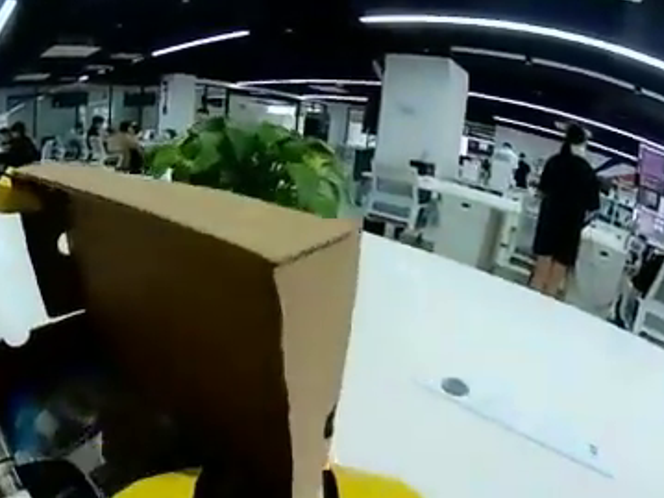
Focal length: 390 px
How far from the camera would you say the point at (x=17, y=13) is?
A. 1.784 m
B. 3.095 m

B. 3.095 m

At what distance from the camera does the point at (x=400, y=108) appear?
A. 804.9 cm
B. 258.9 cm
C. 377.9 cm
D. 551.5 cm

D. 551.5 cm

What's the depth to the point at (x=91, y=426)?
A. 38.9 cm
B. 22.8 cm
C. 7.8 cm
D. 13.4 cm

B. 22.8 cm

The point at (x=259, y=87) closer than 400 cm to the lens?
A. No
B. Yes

A. No

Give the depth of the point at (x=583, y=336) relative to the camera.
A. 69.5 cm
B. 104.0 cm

A. 69.5 cm

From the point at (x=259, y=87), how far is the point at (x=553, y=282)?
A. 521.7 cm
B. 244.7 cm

A. 521.7 cm

